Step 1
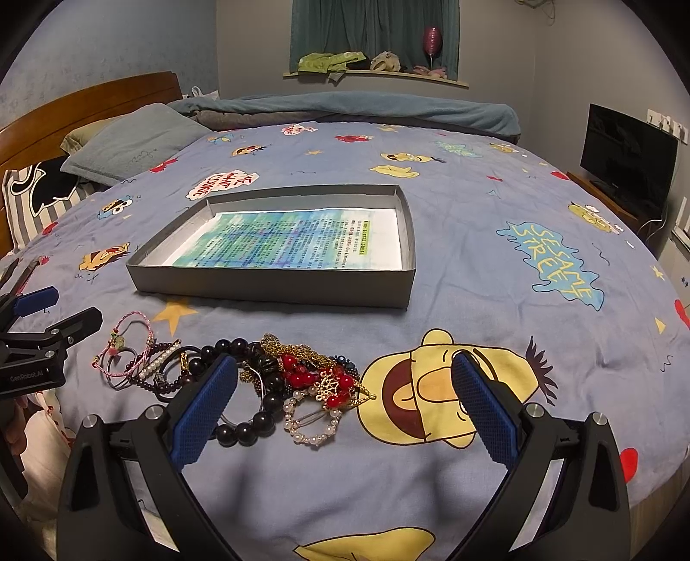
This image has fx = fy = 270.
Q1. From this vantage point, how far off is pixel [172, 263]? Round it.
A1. 11 inches.

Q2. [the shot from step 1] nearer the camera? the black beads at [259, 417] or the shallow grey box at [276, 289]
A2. Going with the black beads.

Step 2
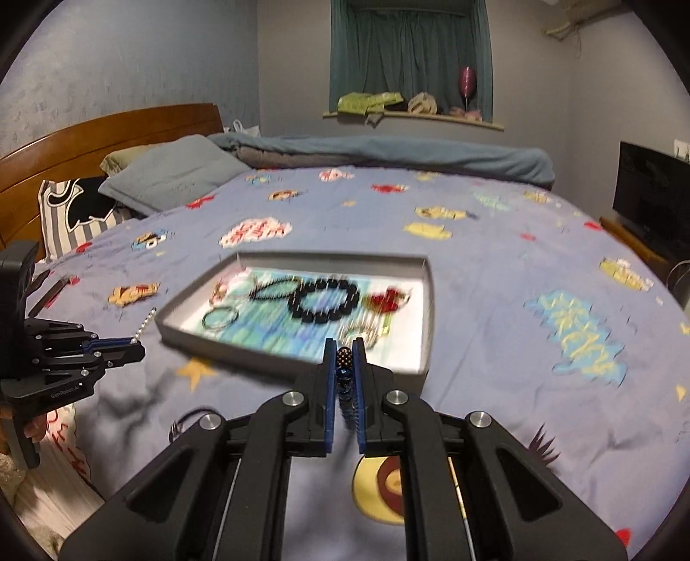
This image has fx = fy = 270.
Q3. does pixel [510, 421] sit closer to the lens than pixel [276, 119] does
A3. yes

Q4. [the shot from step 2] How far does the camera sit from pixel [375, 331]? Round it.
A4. Close to 10 inches.

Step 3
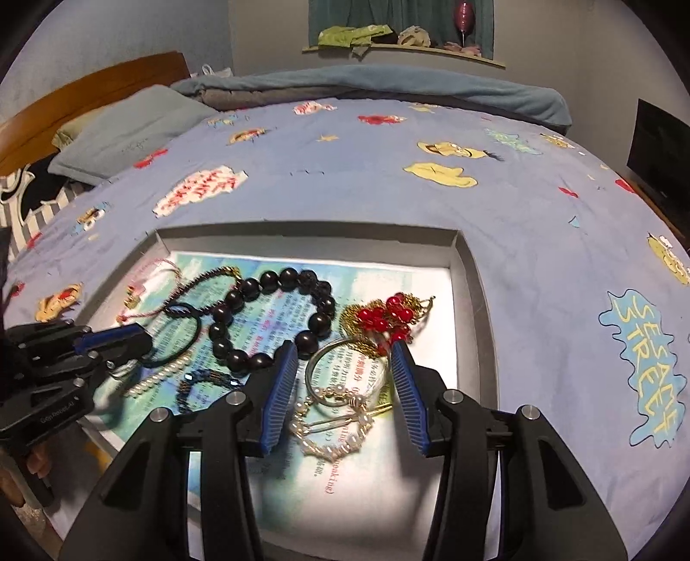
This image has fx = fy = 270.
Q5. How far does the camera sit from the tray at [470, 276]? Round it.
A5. Somewhere near 6 inches.

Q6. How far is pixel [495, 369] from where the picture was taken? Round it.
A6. 4 inches, roughly.

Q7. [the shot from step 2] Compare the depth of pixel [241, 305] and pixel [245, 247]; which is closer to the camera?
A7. Pixel [241, 305], it seems.

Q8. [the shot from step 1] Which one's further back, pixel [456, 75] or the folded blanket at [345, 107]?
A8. The farther one is pixel [456, 75].

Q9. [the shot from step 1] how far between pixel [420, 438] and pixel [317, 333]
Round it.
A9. About 4 inches, straight-line.

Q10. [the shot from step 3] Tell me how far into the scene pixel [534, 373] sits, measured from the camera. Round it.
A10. About 5 inches.

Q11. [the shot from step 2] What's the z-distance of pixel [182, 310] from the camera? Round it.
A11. 12 inches from the camera.

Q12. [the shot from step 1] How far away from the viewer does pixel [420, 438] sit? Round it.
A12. 5 inches.

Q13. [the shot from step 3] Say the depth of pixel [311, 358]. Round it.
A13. That's 6 inches.

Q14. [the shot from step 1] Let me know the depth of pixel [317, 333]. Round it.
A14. Maybe 8 inches.

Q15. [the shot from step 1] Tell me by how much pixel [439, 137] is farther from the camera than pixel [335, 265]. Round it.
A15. That's about 22 inches.

